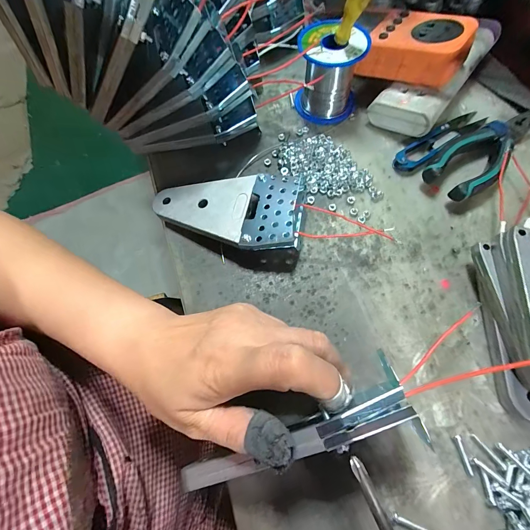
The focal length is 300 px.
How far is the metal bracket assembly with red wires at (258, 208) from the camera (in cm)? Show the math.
Edge pixels: (153, 202), (392, 238)
Actual size ≈ 20.5 cm
Apparent size = sqrt((392 - 153)^2 + (238 - 202)^2) = 242 px
Depth = focal length * actual size / apparent size = 300 * 20.5 / 242 = 25.4 cm
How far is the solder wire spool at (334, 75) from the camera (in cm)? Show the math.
Edge pixels: (334, 18), (334, 119)
Actual size ≈ 10.0 cm
Apparent size = 119 - 18 = 101 px
Depth = focal length * actual size / apparent size = 300 * 10.0 / 101 = 29.7 cm
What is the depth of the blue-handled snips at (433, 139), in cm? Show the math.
Edge pixels: (392, 167), (475, 113)
Actual size ≈ 9.7 cm
Apparent size = sqrt((475 - 392)^2 + (167 - 113)^2) = 99 px
Depth = focal length * actual size / apparent size = 300 * 9.7 / 99 = 29.4 cm
